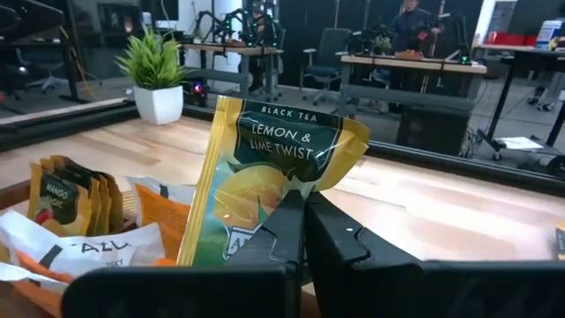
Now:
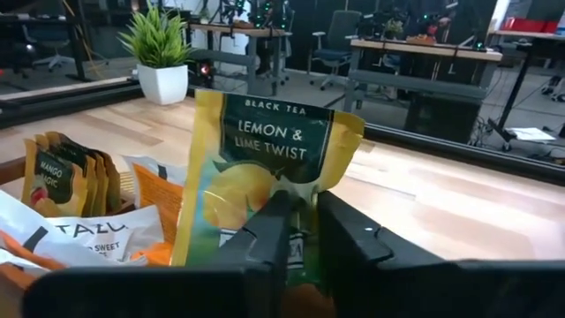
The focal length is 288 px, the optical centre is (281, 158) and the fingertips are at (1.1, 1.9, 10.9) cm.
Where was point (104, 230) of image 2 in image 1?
[108, 248]
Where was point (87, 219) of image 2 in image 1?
[92, 238]
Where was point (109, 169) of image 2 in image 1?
[112, 189]
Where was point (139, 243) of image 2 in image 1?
[141, 259]
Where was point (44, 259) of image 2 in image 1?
[60, 274]
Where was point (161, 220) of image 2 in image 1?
[162, 237]
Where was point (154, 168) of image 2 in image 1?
[156, 187]
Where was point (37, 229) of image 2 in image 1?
[52, 247]
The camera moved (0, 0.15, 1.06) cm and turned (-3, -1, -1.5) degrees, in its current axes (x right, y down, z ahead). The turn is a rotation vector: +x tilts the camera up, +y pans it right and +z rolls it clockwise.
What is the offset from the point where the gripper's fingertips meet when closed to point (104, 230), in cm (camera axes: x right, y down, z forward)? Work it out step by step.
Match in image 1: (108, 248)
Lens distortion: small
Without the rotation = (108, 248) rotated by (3, 1, 1.5) degrees = (115, 227)
Shift in x = 115 − 104 = 11 px
Pixels from centre = 115 − 281 = -166 px
Depth = (focal length × move right − pixels from centre × move ahead) ÷ shift = (288 × 0 − (-166) × 1.06) ÷ 11 = (0 − (-175.96)) ÷ 11 = 175.96 ÷ 11 = 16.0 cm
Right of the camera ≈ -10.0 cm
Down from the camera ≈ 4.1 cm
Offset = (right, down, depth) − fingertips = (-10.0, 4.1, 16.0) − (1.1, 1.9, 10.9) = (-11.1, 2.2, 5.1) cm
Would the fingertips close on that exact spot? no
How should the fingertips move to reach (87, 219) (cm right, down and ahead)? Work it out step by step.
Match in image 1: (92, 238)
Lens distortion: small
Without the rotation = (92, 238) rotated by (3, 1, 1.5) degrees = (100, 216)
Shift in x = 100 − 87 = 13 px
Pixels from centre = 100 − 281 = -181 px
Depth = (focal length × move right − pixels from centre × move ahead) ÷ shift = (288 × 0 − (-181) × 1.06) ÷ 13 = (0 − (-191.86)) ÷ 13 = 191.86 ÷ 13 = 14.8 cm
Right of the camera = (x − centre x) × depth ÷ focal length = (87 − 281) × 14.8 ÷ 288 = -10.0 cm
Down from the camera = (y − centre y) × depth ÷ focal length = (219 − 158) × 14.8 ÷ 288 = 3.1 cm
Offset = (right, down, depth) − fingertips = (-10.0, 3.1, 14.8) − (1.1, 1.9, 10.9) = (-11.1, 1.2, 3.9) cm
Would the fingertips close on that exact spot? no
